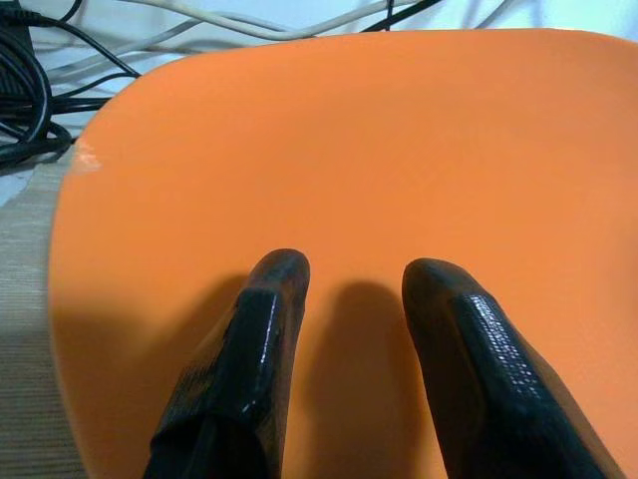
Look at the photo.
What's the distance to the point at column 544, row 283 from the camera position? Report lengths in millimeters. 113
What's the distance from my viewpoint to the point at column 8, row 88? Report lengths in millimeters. 251
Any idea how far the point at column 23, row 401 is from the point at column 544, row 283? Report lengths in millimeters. 139
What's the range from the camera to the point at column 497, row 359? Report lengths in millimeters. 62
